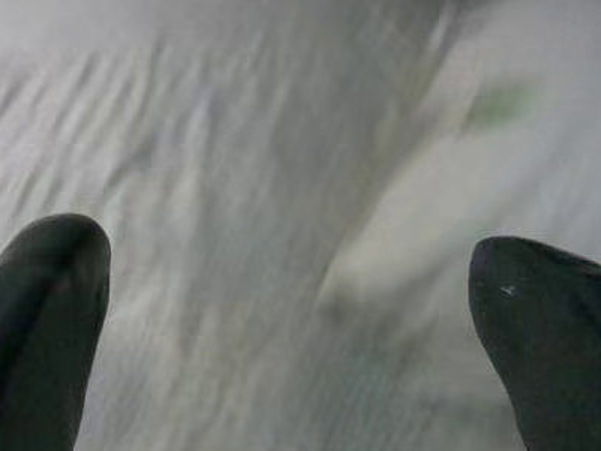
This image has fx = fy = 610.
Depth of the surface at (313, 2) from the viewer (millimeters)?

991 mm

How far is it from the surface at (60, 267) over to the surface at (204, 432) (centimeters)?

27.9 cm

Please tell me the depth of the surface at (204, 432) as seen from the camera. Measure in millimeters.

334 mm

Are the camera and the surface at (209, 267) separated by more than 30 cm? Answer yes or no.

Yes

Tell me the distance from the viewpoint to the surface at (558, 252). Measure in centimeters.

9.4 cm

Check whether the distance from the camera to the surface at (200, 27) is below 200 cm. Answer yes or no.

Yes

